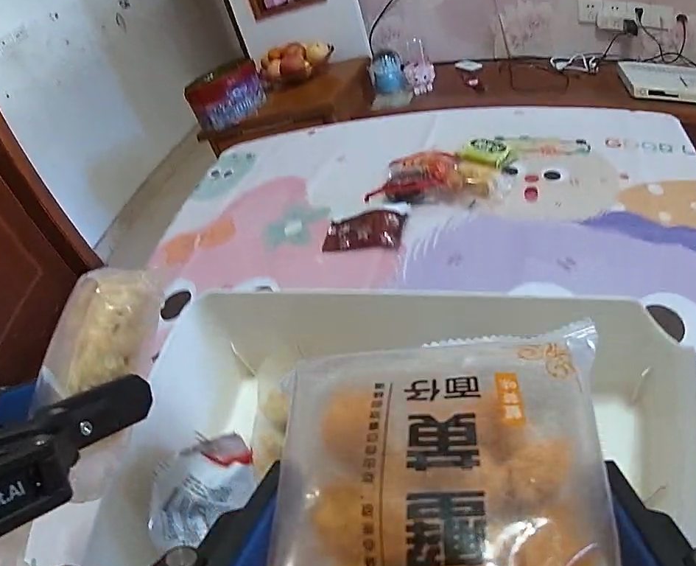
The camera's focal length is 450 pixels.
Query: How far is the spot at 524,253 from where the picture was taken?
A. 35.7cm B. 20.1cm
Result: A. 35.7cm
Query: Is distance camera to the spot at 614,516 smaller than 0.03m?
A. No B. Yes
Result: A. No
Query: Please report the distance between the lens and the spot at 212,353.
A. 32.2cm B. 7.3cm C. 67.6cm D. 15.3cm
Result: A. 32.2cm
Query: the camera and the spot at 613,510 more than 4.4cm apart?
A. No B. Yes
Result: B. Yes
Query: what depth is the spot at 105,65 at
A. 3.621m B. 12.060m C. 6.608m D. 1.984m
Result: D. 1.984m
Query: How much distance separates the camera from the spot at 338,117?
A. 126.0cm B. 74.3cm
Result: A. 126.0cm
